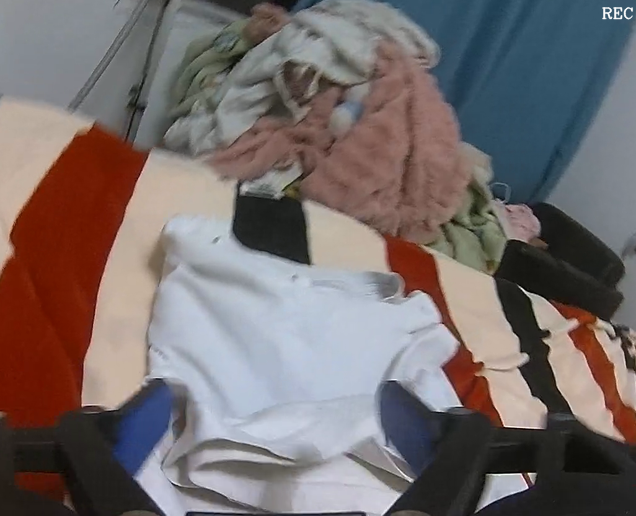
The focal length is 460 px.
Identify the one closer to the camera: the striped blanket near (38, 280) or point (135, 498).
Point (135, 498)

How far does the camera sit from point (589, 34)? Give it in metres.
1.61 m

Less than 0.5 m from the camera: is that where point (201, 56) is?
No

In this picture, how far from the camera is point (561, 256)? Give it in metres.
1.69 m

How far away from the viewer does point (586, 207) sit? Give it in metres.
1.80 m

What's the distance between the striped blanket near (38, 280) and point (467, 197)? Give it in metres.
1.27 m

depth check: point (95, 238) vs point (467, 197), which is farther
Point (467, 197)

